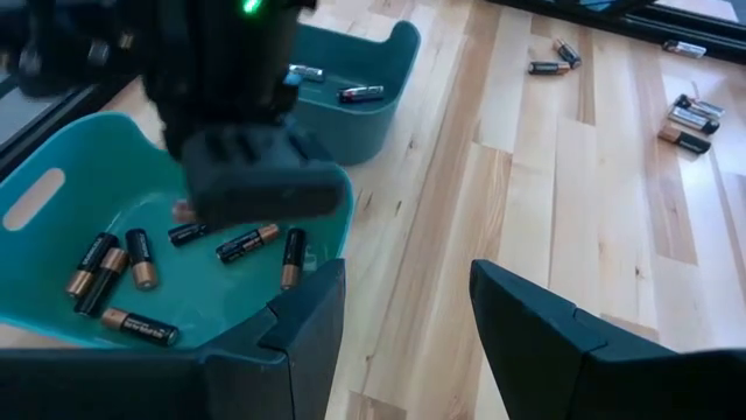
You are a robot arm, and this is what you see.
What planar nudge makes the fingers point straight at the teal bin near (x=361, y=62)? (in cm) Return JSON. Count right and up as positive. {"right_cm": -2.7, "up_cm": 7.1}
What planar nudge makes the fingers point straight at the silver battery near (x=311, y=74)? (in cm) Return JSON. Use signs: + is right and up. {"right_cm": -8.1, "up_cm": 5.9}
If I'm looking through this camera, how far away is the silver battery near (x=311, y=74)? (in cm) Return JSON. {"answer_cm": 41.0}
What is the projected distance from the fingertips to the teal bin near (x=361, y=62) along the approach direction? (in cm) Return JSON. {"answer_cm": 33.8}
